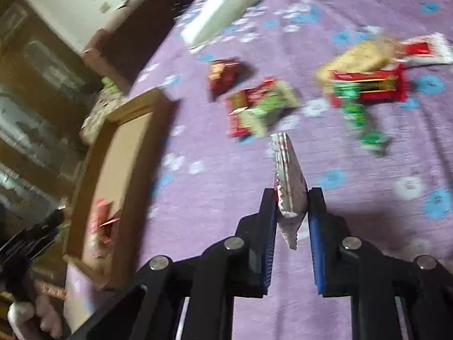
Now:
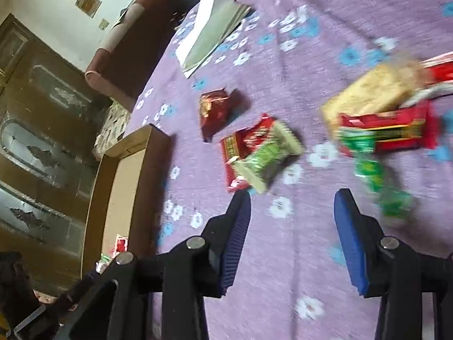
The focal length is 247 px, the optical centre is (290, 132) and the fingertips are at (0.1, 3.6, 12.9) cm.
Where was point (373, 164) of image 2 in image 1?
[357, 106]
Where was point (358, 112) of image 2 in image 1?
[346, 71]
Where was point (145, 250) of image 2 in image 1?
[141, 203]
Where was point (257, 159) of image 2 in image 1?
[260, 108]
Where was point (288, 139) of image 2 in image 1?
[287, 94]
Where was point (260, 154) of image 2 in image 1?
[263, 104]
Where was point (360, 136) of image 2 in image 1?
[348, 86]
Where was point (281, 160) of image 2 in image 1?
[280, 109]
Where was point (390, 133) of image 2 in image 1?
[371, 85]
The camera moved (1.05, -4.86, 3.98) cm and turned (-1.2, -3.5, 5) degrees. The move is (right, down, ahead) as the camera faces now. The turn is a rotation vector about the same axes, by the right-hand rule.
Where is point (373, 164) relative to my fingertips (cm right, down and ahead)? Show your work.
Same point in image 1: (357, 106)
Lens distortion: small
Corrected for the turn = (357, 106) rotated by (1.2, 3.5, -5) degrees = (371, 94)
Shift in y = 94 - 164 = -70 px
Pixels from centre = 94 - 132 = -38 px
Depth = (focal length * move down - pixels from centre * move ahead) / shift = (247 * (-4.86) - (-38) * 3.98) / (-70) = (-1200.42 - (-151.24)) / (-70) = -1049.18 / (-70) = 15.0 cm
Right of the camera ~ 5.2 cm
Down from the camera ~ 2.1 cm
From the fingertips = (right, down, depth) - fingertips = (5.2, 2.1, 15.0) - (0.1, 3.6, 12.9) = (5.1, -1.5, 2.1) cm
Would the fingertips close on that exact spot? no
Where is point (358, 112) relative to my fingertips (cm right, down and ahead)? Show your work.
Same point in image 1: (346, 71)
Lens distortion: small
Corrected for the turn = (346, 71) rotated by (1.2, 3.5, -5) degrees = (357, 59)
Shift in y = 59 - 112 = -53 px
Pixels from centre = 59 - 132 = -73 px
Depth = (focal length * move down - pixels from centre * move ahead) / shift = (247 * (-4.86) - (-73) * 3.98) / (-53) = (-1200.42 - (-290.54)) / (-53) = -909.88 / (-53) = 17.2 cm
Right of the camera ~ 4.9 cm
Down from the camera ~ -1.4 cm
From the fingertips = (right, down, depth) - fingertips = (4.9, -1.4, 17.2) - (0.1, 3.6, 12.9) = (4.8, -5.0, 4.3) cm
Would the fingertips close on that exact spot? no
